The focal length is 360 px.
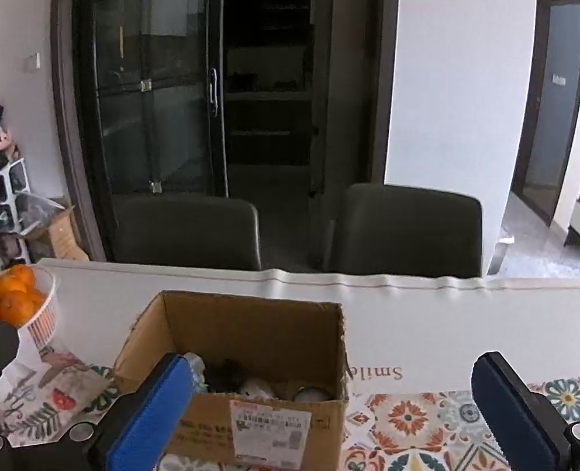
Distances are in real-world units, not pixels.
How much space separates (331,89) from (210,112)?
551mm

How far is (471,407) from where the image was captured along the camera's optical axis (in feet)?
1.387

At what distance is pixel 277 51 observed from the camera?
10.555 ft

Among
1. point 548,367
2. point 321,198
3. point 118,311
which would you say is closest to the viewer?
point 548,367

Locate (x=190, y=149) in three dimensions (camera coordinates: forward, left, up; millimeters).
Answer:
(1622, 473, 402)

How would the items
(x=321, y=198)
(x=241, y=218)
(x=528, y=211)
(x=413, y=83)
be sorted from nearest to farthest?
(x=241, y=218) → (x=413, y=83) → (x=321, y=198) → (x=528, y=211)

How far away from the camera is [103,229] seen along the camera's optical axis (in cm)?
187.1

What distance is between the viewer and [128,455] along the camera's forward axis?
7.0 cm

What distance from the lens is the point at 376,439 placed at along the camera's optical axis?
1.309 feet

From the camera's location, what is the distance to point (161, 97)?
1513 mm

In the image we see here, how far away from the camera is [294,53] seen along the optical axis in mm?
3216

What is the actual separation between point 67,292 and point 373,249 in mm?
740

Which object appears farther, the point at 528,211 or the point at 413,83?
the point at 528,211

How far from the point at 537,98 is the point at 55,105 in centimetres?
406.3

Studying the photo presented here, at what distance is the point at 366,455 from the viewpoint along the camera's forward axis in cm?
37.9

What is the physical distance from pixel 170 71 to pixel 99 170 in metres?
0.654

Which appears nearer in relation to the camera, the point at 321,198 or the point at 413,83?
the point at 413,83

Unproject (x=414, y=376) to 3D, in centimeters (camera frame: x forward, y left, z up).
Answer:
(48.8, -18.3, -21.2)

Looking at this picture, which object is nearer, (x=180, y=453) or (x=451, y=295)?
(x=180, y=453)

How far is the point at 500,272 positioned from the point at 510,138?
40.26 inches

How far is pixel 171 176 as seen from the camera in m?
1.696

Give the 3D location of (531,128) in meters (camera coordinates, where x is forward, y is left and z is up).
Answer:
(3.056, -2.498, 1.183)

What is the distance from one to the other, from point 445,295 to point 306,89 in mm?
2982
